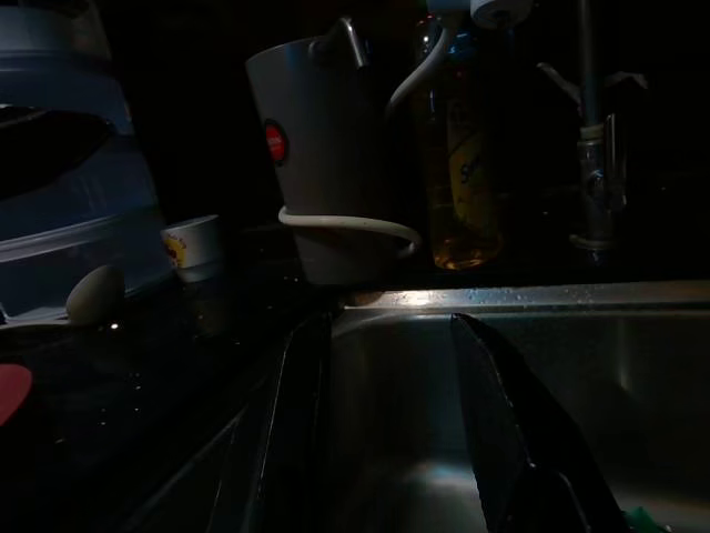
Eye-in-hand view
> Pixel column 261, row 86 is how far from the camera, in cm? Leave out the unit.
44.2
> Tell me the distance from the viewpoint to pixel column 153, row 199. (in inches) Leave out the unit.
26.5
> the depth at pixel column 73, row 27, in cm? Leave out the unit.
59.2
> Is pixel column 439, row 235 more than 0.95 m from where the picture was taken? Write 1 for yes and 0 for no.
0
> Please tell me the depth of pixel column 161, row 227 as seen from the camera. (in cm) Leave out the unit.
66.7
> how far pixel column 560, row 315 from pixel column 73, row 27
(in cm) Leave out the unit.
67.6
